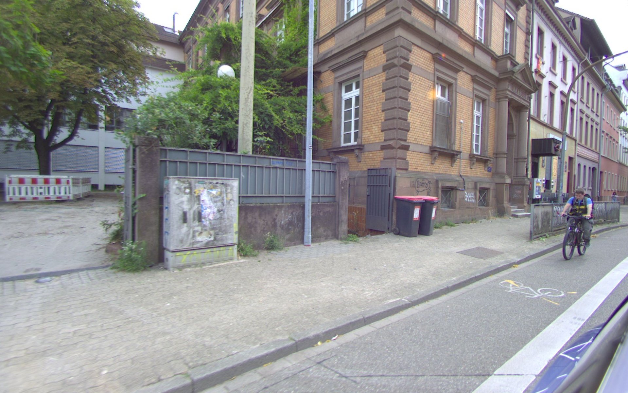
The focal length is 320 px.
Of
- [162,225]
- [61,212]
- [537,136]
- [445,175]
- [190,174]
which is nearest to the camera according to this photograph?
[162,225]

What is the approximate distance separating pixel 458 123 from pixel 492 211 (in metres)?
4.11

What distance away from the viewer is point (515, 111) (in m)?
15.7

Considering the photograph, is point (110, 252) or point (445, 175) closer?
point (110, 252)

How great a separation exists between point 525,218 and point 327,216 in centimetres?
1009

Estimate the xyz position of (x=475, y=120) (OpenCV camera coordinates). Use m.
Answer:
(6.84, -2.86, 13.39)

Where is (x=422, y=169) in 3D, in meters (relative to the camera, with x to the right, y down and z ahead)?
(3.62, -0.71, 10.45)

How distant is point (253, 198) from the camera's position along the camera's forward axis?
640 cm

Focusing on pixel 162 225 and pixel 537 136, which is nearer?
pixel 162 225

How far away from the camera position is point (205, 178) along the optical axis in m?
5.20

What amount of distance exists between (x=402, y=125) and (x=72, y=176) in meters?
14.0

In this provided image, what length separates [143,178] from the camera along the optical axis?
4.97 m

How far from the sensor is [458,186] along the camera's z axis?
11.6 m

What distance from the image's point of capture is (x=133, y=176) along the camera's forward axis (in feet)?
16.6

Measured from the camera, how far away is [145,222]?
197 inches

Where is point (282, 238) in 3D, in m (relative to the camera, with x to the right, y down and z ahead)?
(-0.58, 0.91, 6.71)

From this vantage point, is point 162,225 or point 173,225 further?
point 162,225

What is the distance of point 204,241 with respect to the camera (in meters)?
5.19

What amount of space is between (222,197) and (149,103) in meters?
1.99

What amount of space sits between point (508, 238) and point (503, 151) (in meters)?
6.27

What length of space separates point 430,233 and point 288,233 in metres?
4.53

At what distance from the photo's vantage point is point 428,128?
1065cm

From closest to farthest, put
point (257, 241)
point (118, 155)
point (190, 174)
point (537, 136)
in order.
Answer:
point (190, 174)
point (257, 241)
point (537, 136)
point (118, 155)
